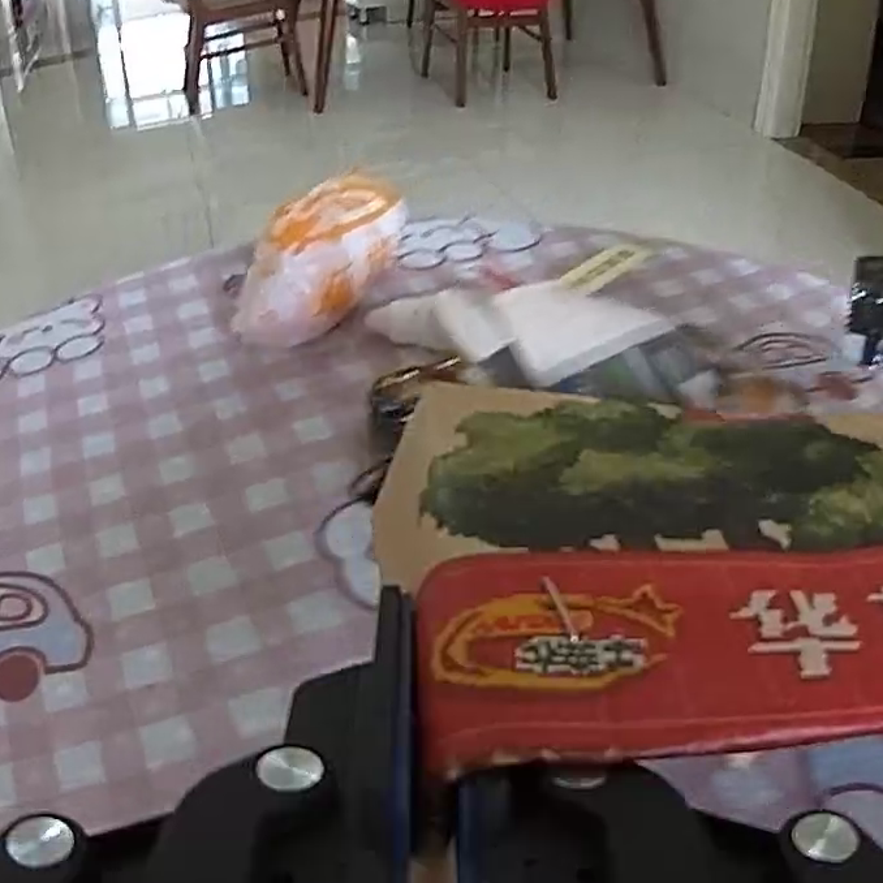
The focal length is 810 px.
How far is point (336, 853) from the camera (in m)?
0.072
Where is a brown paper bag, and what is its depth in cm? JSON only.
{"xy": [805, 580], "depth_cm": 10.6}
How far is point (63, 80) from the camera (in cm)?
341.0
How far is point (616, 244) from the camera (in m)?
0.370
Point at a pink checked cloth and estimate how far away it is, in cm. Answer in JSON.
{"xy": [24, 528], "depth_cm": 23.5}
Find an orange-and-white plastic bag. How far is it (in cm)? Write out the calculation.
Pixel: (317, 261)
Edge pixels: (266, 225), (366, 300)
Size in the image = sqrt((366 - 266)^2 + (300 - 225)^2) = 125 px
True size: about 4.6 cm
Distance = focal length * true size / size in the image = 810 * 4.6 / 125 = 29.8 cm
